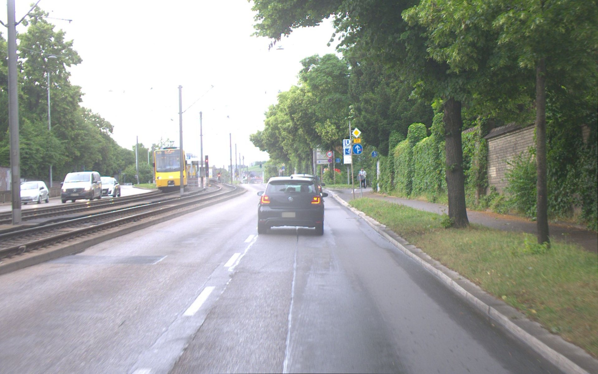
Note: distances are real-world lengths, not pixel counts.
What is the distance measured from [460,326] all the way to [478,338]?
2.15 ft

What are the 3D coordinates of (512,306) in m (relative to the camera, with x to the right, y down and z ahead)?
(2.25, 1.28, 11.17)

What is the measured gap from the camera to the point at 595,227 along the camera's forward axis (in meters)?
22.2

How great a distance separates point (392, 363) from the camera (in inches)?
330

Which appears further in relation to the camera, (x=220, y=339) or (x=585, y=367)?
(x=220, y=339)

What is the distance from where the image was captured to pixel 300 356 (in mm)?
8822

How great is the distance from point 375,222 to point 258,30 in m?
9.32

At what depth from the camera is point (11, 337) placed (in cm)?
958

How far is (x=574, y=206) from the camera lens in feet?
83.7

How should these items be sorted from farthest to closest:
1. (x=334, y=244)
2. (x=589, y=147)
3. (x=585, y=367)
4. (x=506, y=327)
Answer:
(x=589, y=147), (x=334, y=244), (x=506, y=327), (x=585, y=367)

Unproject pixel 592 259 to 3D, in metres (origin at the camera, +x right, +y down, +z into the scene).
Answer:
(3.84, 0.98, 13.86)

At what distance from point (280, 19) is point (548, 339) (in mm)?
14541

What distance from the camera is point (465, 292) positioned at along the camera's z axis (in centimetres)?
1330

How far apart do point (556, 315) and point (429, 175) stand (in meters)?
38.7

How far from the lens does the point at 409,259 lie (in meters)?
18.1

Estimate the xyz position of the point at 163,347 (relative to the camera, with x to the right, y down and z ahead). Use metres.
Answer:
(-1.13, 1.39, 9.04)

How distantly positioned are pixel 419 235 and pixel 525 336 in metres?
12.6

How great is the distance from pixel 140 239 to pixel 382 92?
40.5 m

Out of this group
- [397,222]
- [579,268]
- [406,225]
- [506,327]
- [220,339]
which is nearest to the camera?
[220,339]

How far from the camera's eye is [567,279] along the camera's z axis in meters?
12.3

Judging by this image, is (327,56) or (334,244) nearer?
(334,244)

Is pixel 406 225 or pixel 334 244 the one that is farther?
pixel 406 225

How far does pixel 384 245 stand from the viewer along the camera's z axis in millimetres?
21607
